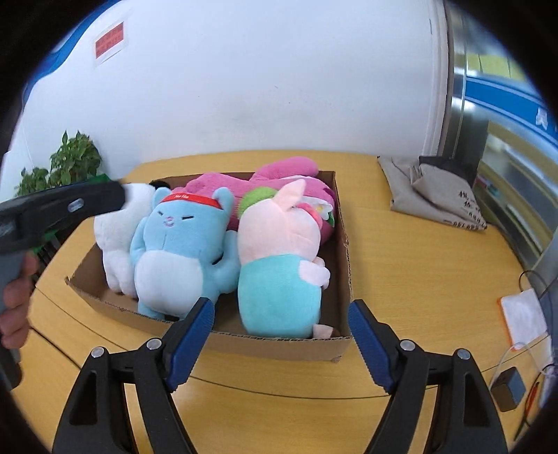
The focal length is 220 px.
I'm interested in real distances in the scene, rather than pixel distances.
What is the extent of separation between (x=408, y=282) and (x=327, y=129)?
0.624m

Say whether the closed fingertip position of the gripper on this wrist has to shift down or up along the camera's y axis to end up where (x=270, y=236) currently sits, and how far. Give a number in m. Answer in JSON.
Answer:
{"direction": "up", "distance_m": 0.042}

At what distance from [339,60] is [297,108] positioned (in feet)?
0.803

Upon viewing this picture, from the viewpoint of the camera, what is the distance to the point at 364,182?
1.827ft

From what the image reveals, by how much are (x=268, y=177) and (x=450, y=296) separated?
0.393 meters

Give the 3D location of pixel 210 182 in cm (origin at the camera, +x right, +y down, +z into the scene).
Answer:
(-11.8, -10.0, 34.0)

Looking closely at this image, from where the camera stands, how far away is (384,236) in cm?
39.2

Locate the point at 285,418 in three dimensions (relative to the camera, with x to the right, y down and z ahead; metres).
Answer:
(0.005, 0.196, 0.180)

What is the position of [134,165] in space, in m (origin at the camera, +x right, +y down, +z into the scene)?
(-0.763, -0.398, 0.882)

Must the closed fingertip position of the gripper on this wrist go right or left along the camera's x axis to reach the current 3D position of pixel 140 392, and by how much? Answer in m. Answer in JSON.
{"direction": "left", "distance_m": 0.048}

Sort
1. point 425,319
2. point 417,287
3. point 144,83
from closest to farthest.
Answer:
point 425,319
point 417,287
point 144,83

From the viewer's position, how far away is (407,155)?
0.707 m

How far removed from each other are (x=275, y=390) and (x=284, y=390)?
0.011m

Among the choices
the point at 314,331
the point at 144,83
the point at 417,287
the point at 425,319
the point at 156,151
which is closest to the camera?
the point at 314,331

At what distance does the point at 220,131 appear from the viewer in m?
0.752

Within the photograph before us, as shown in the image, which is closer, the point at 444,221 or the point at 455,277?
the point at 455,277

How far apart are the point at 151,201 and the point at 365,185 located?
51.4cm

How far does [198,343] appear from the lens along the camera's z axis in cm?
9.0

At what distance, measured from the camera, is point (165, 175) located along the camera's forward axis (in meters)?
0.695

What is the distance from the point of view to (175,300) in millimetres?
221

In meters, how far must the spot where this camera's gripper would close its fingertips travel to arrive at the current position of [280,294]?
0.069

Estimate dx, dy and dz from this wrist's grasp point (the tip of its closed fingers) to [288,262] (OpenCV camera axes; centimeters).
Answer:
(0.7, -1.6, 8.1)

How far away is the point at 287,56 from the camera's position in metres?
0.528

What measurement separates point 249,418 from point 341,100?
2.821 ft

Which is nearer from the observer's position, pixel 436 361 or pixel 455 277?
pixel 436 361

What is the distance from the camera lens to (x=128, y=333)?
25.4cm
